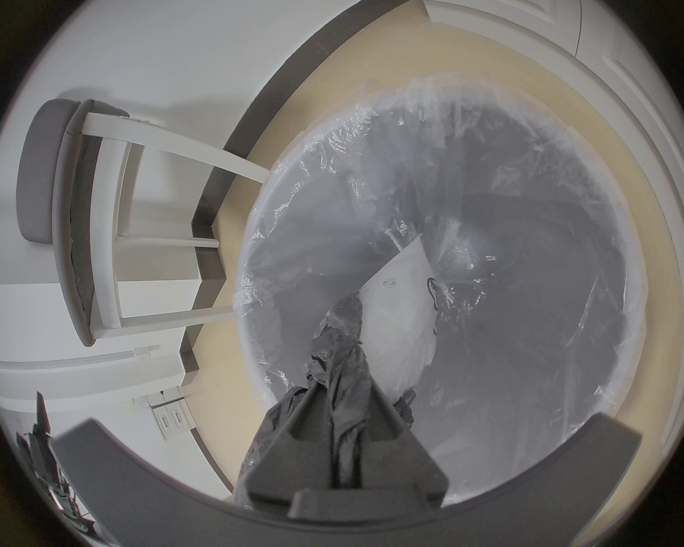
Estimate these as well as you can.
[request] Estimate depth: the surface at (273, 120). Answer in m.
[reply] Approximately 0.484 m.
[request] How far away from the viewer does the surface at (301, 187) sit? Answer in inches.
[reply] Its depth is about 4.4 in.
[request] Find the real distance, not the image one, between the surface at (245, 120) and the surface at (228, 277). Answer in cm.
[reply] I get 54.3 cm.
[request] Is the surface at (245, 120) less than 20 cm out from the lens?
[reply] No.
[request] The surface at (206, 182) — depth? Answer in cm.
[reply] Around 53.3 cm.
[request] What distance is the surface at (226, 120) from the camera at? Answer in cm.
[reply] Somewhere near 40.7 cm.
